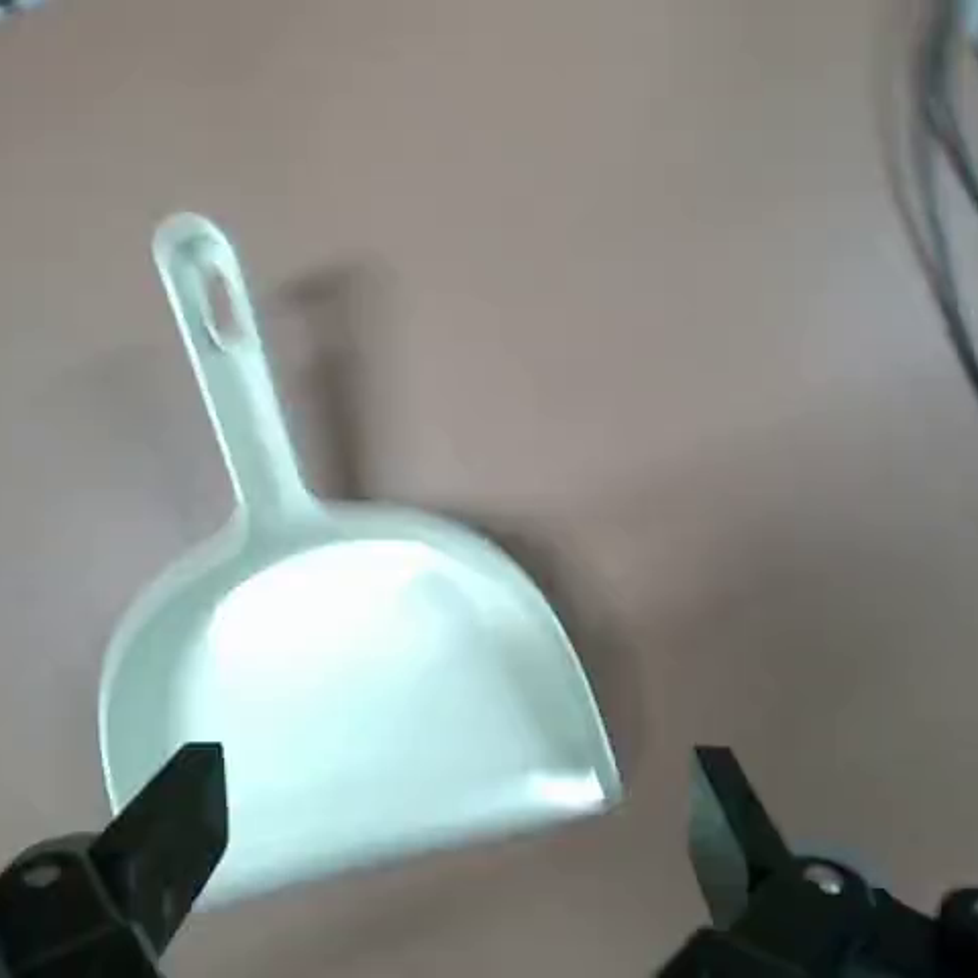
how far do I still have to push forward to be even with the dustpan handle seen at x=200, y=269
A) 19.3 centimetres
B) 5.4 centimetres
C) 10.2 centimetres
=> A) 19.3 centimetres
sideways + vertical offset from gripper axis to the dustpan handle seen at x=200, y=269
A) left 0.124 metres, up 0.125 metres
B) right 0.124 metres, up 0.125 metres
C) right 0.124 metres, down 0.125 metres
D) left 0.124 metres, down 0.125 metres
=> A) left 0.124 metres, up 0.125 metres
